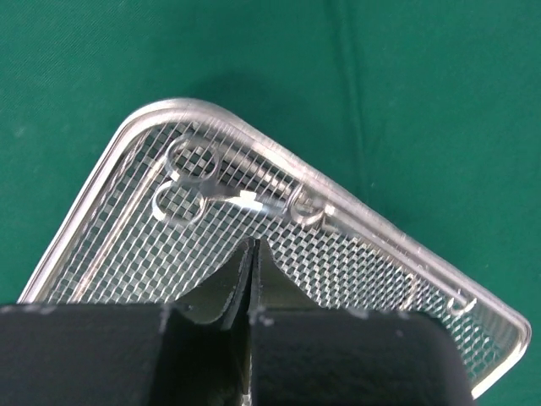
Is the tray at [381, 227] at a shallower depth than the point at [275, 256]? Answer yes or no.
yes

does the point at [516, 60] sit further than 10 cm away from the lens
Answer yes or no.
yes

